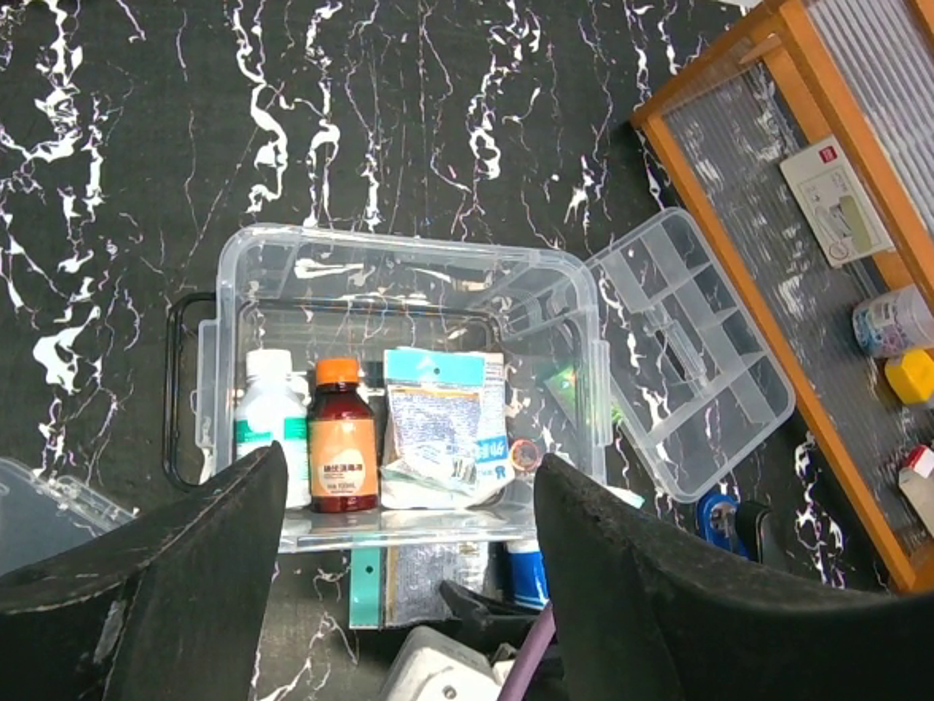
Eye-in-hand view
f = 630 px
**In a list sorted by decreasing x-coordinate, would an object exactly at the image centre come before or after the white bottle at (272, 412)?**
before

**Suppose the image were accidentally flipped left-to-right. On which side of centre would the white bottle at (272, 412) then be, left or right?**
right

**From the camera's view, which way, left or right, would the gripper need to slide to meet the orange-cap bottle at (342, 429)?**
left

